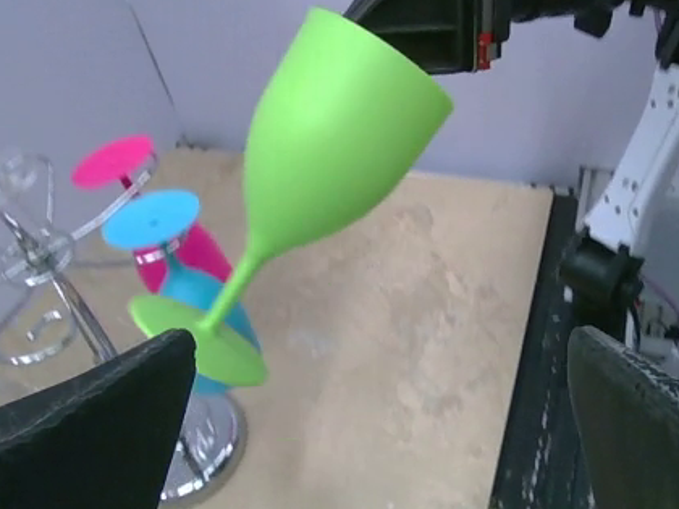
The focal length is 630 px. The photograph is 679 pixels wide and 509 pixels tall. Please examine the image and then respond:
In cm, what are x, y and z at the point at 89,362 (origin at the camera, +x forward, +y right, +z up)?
(87.2, -32.5, -14.2)

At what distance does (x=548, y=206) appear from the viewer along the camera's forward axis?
92.0 cm

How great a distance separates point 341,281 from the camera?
0.886 metres

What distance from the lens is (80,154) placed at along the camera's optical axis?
102.1cm

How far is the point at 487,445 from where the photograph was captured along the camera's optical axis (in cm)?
68.2

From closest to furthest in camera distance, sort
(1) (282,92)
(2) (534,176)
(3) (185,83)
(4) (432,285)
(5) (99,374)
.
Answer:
(5) (99,374)
(1) (282,92)
(4) (432,285)
(2) (534,176)
(3) (185,83)

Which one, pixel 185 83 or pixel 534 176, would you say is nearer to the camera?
pixel 534 176

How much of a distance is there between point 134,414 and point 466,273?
765mm

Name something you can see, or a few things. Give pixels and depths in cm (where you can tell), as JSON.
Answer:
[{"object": "green glass", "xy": [325, 151]}, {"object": "rack", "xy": [42, 272], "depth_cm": 52.3}]

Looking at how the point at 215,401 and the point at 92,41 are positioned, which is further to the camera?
the point at 92,41

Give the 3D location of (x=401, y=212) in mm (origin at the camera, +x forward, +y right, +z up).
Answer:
(962, 97, 65)

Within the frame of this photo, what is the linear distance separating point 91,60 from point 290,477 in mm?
707

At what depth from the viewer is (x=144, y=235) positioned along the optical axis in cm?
49.1

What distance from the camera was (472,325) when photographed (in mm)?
796

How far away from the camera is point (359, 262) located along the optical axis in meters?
0.906

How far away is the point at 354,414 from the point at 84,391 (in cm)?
65.6

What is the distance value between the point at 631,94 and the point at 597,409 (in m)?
0.831

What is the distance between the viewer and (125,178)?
0.571m
